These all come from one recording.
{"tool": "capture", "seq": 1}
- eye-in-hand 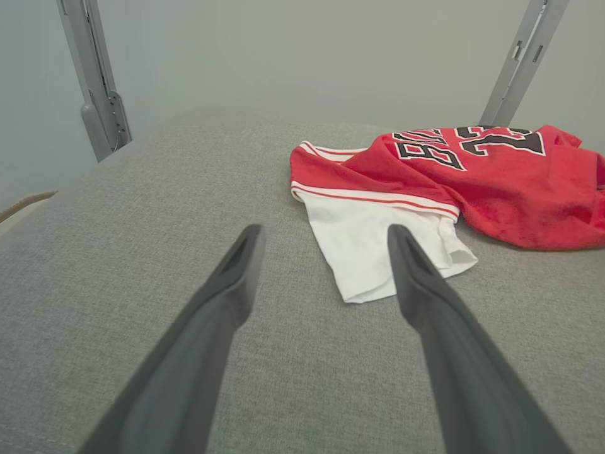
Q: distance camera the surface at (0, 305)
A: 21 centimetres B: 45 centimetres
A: A
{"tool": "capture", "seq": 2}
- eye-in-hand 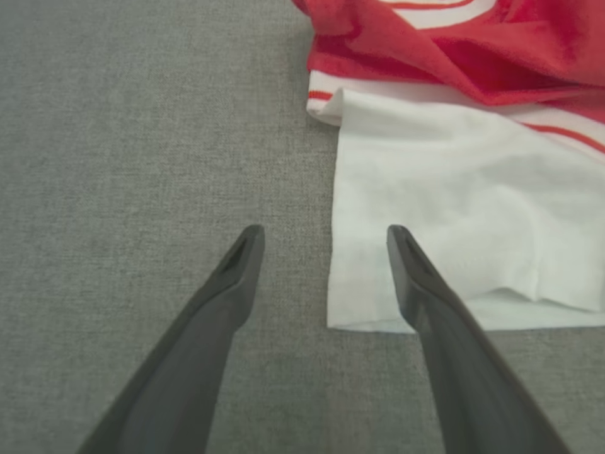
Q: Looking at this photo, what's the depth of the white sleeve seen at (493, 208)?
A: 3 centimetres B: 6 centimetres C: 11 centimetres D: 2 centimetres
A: C
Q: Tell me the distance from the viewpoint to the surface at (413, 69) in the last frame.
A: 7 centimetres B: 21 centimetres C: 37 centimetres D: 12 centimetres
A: D
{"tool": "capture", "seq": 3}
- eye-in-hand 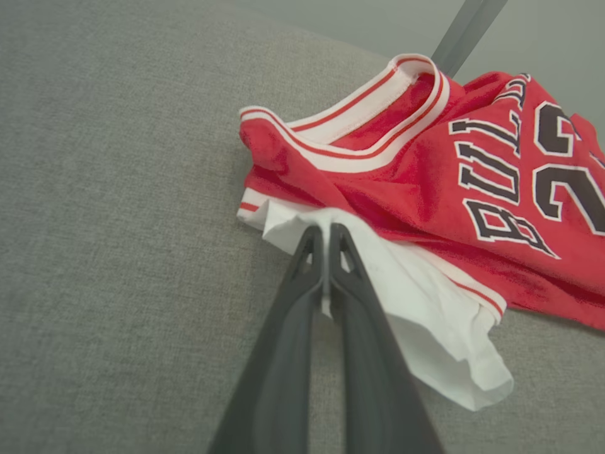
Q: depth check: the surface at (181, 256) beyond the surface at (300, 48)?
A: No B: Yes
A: A
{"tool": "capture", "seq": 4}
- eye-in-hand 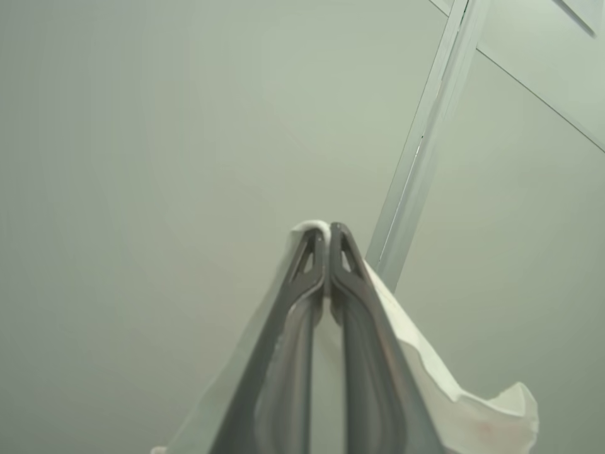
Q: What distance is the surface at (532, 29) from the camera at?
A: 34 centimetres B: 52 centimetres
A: B
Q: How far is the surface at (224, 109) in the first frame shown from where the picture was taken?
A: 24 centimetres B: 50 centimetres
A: B
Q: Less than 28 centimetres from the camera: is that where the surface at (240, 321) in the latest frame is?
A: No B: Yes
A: A
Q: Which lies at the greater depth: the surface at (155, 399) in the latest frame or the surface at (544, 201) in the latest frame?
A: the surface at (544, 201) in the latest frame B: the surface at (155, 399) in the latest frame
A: A
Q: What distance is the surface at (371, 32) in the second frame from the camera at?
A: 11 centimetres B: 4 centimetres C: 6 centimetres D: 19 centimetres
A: A
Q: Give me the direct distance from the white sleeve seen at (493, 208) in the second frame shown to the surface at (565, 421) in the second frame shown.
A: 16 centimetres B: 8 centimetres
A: B
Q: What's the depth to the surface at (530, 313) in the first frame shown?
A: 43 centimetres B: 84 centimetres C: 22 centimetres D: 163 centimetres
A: C
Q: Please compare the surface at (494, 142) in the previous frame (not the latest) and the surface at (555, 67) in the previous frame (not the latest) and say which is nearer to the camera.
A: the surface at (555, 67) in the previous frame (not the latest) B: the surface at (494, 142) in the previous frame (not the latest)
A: B
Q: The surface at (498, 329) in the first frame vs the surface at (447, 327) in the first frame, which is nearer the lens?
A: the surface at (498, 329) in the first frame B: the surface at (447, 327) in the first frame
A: B
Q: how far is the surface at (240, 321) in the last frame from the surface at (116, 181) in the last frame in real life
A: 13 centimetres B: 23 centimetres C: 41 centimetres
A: B
